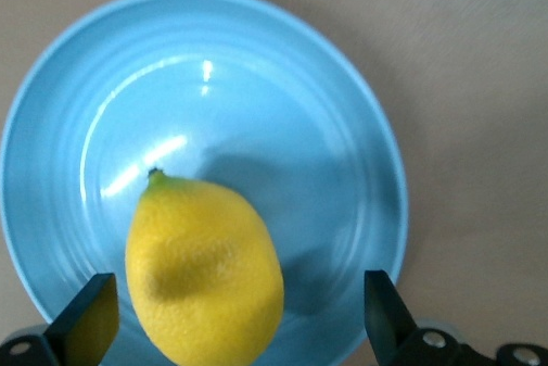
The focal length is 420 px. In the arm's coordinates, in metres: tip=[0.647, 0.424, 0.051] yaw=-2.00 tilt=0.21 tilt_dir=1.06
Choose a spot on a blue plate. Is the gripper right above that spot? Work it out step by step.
Blue plate: at (246, 80)
Spot straight below the gripper: (242, 277)
Offset right in the image ≈ -0.007 m
Offset up in the image ≈ 0.076 m
Image right, in the arm's axes = (cos(yaw), sin(yaw)) = (cos(-2.00), sin(-2.00)) = (-0.416, -0.909)
Image up, in the arm's axes = (-sin(yaw), cos(yaw)) = (0.909, -0.416)
Move = offset right * image right + offset up * image up = -0.007 * (-0.416, -0.909) + 0.076 * (0.909, -0.416) = (0.072, -0.025) m
New position = tip + move = (0.647, 0.424) + (0.072, -0.025) = (0.719, 0.399) m
Distance to move = sqrt(0.072^2 + (-0.025)^2) = 0.076 m
Lined up (within 0.02 m)? 0.076 >= 0.02, so no
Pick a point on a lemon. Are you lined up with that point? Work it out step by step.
Lemon: at (203, 274)
Spot straight below the gripper: (242, 277)
Offset right in the image ≈ -0.012 m
Offset up in the image ≈ 0.005 m
Image right, in the arm's axes = (cos(yaw), sin(yaw)) = (cos(-2.00), sin(-2.00)) = (-0.416, -0.909)
Image up, in the arm's axes = (-sin(yaw), cos(yaw)) = (0.909, -0.416)
Move = offset right * image right + offset up * image up = -0.012 * (-0.416, -0.909) + 0.005 * (0.909, -0.416) = (0.010, 0.009) m
New position = tip + move = (0.647, 0.424) + (0.010, 0.009) = (0.657, 0.433) m
Distance to move = sqrt(0.010^2 + 0.009^2) = 0.013 m
Lined up (within 0.02 m)? 0.013 < 0.02, so yes
